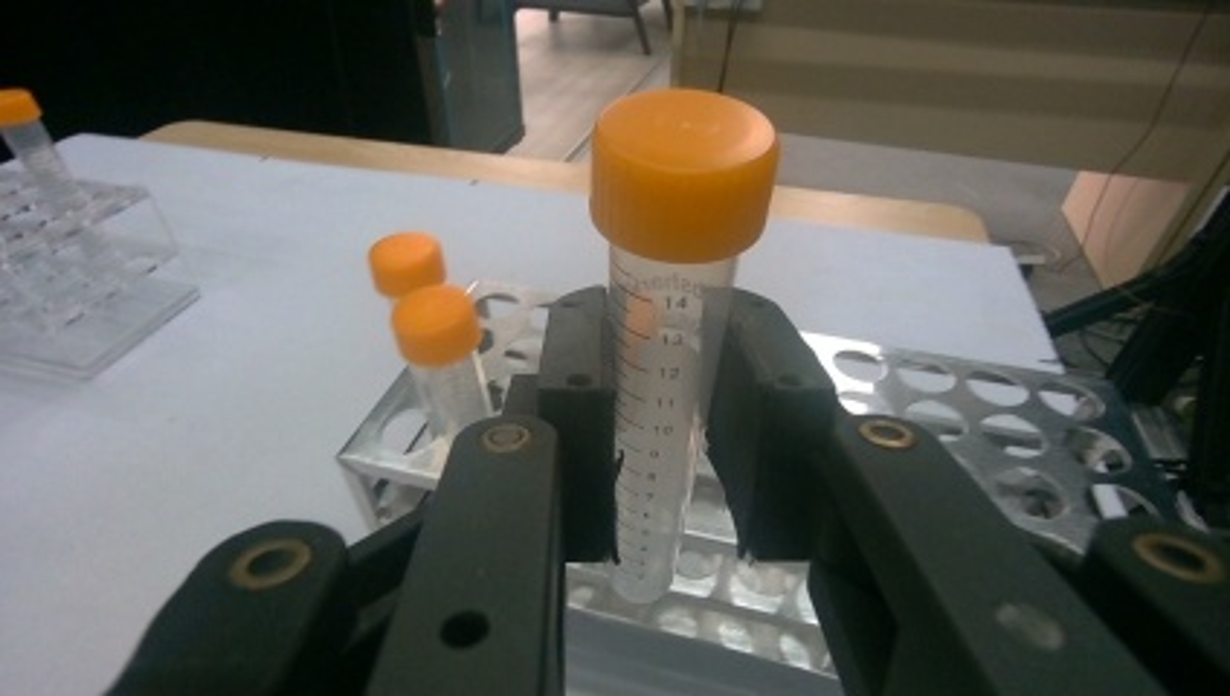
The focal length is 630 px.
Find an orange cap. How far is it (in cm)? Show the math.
Position in the image: (686, 143)
Edge pixels: (594, 172), (774, 180)
Span in the image = sqrt((774 - 594)^2 + (180 - 172)^2) = 180 px
True span: about 1.8 cm
Depth = focal length * true span / span in the image = 630 * 1.8 / 180 = 6.3 cm
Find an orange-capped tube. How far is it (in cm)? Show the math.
Position in the image: (436, 332)
Edge pixels: (409, 372), (476, 346)
Span in the image = sqrt((476 - 409)^2 + (372 - 346)^2) = 72 px
True span: about 1.9 cm
Depth = focal length * true span / span in the image = 630 * 1.9 / 72 = 16.6 cm
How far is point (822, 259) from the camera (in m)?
0.42
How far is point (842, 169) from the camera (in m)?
2.17
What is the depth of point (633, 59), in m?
3.28
